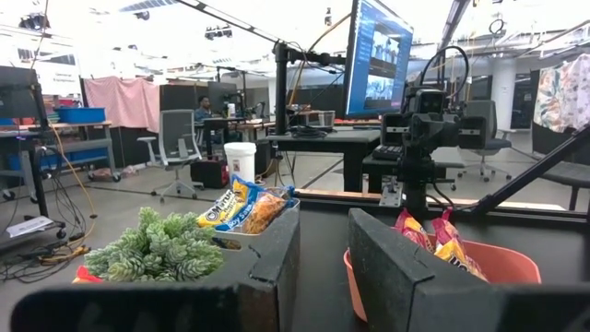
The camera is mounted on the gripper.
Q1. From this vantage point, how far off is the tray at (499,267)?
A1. 1.3 feet.

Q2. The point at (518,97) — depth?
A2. 15.5 feet.

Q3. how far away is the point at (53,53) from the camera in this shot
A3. 14.8 feet.

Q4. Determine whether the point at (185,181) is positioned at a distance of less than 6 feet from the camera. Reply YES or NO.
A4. NO.

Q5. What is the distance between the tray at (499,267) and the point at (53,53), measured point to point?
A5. 19.9 feet.

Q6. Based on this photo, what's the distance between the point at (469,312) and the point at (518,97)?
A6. 19.5 feet.

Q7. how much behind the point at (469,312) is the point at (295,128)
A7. 4.2 feet.

